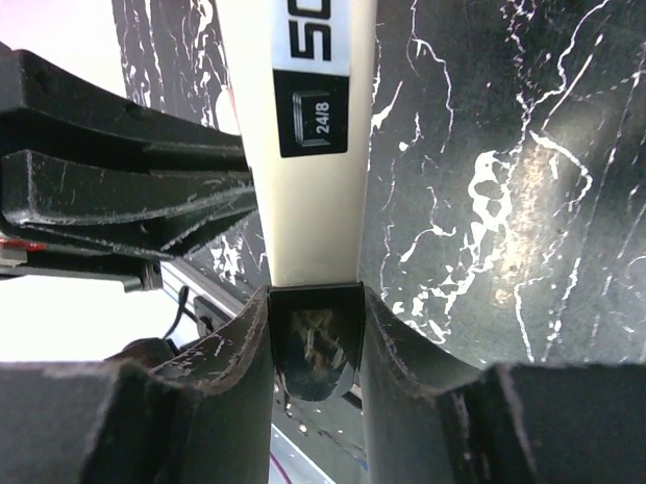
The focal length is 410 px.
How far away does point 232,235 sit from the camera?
0.455 m

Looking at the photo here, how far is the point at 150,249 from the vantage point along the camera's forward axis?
17.8 centimetres

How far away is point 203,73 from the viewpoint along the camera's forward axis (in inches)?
16.18

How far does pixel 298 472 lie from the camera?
47.9 cm

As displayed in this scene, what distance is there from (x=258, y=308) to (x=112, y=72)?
0.610 metres

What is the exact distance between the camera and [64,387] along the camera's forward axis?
3.3cm

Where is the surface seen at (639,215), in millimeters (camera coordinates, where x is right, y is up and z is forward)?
(141, 12, 180)

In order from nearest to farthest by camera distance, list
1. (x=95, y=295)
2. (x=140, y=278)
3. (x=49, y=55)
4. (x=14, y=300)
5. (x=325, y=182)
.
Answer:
1. (x=325, y=182)
2. (x=140, y=278)
3. (x=49, y=55)
4. (x=14, y=300)
5. (x=95, y=295)

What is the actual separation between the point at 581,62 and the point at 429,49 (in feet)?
0.263

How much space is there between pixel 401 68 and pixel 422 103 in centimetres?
2.6

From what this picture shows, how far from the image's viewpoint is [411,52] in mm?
239

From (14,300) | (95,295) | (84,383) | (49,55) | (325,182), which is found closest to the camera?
(84,383)

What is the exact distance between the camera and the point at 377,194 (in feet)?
0.941

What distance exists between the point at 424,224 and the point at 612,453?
24.1cm

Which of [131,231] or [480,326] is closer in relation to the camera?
[131,231]

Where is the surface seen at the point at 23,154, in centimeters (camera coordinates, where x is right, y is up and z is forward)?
(-9.1, 2.7, 12.3)

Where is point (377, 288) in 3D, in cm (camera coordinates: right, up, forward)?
(4.2, -3.6, 31.1)

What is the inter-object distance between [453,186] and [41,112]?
0.203 m

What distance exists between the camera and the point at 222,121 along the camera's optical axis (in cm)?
39.3

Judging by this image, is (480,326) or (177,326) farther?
(177,326)

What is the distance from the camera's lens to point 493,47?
0.675 ft

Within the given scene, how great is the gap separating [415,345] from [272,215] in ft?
0.157

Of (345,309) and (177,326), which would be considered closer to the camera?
(345,309)
